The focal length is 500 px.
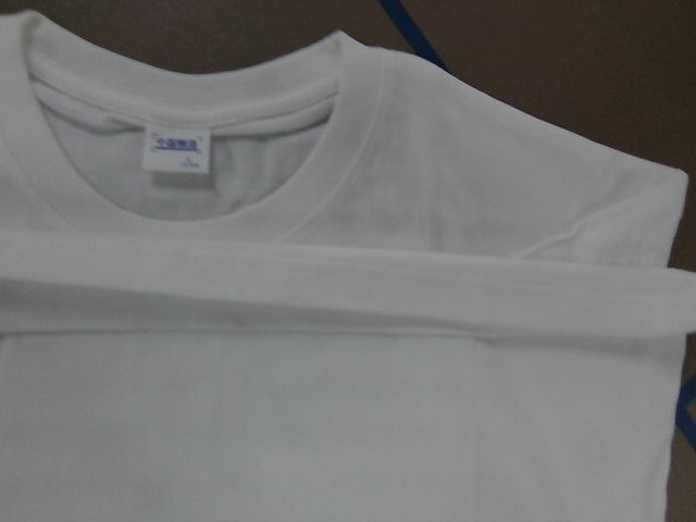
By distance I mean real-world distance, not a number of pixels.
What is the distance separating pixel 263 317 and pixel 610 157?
206 mm

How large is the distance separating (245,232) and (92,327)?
0.085 m

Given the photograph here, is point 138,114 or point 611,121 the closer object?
point 138,114

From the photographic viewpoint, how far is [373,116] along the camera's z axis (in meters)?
0.258

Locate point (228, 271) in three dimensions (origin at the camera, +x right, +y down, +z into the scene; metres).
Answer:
(-0.058, 0.006, 0.242)

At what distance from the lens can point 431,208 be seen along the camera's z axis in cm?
26.4

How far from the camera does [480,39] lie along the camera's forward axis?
0.905ft

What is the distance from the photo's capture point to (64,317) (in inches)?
9.31

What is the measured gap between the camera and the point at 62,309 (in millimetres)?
235

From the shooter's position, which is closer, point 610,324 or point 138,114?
point 138,114

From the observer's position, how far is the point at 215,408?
0.801 feet

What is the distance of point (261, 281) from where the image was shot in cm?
24.3

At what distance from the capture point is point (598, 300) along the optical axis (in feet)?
0.881

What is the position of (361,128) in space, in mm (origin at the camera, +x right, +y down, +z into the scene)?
(6, -67, 258)

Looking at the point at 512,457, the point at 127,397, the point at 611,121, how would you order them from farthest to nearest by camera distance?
1. the point at 611,121
2. the point at 512,457
3. the point at 127,397

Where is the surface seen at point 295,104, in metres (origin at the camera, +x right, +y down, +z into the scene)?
(-0.027, -0.078, 0.253)

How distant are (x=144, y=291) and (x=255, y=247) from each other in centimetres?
5.5

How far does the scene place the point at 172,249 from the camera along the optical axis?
240 millimetres

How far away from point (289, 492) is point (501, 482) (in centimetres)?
10.8

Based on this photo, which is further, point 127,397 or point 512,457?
point 512,457

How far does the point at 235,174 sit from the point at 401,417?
14.8 cm

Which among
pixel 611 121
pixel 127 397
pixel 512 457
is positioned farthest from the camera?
pixel 611 121

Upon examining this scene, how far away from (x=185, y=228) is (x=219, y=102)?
0.211 feet
